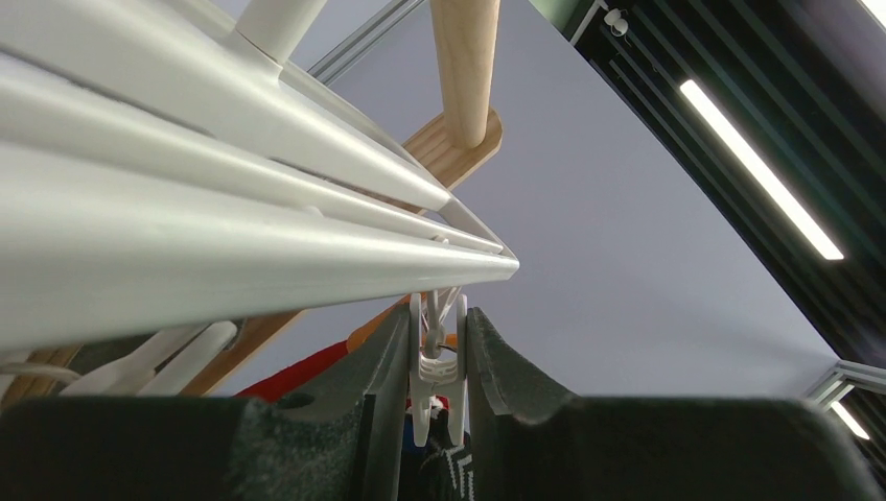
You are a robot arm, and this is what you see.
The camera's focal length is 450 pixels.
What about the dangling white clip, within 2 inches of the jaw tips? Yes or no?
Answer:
yes
